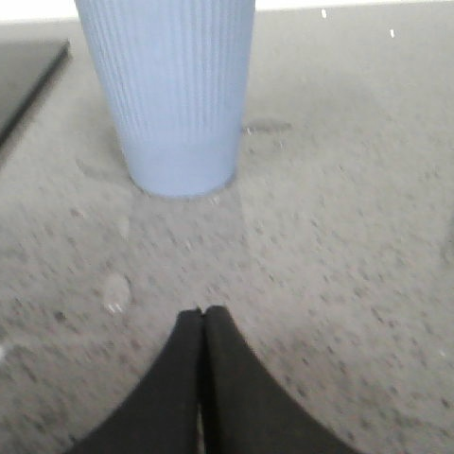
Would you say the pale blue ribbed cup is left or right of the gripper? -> Relative to my fingers, the pale blue ribbed cup is on my left.
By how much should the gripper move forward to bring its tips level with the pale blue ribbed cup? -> The pale blue ribbed cup lies ahead of the gripper tips, along the gripper axis, by 88 millimetres.
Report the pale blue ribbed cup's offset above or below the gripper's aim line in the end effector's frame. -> The tool-frame vertical offset from the gripper line to the pale blue ribbed cup comes out to 64 millimetres up.
